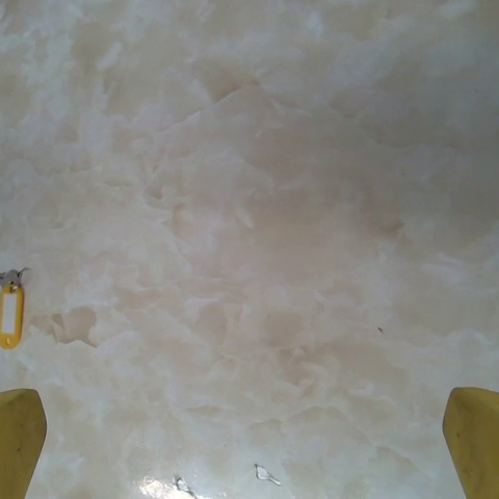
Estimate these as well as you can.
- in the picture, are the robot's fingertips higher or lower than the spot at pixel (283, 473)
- higher
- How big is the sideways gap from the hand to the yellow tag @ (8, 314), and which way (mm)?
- 177 mm to the left
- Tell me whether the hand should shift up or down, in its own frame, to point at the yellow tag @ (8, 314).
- down
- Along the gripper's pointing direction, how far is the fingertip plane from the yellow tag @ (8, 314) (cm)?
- about 18.9 cm
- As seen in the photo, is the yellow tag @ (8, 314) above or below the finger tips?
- above
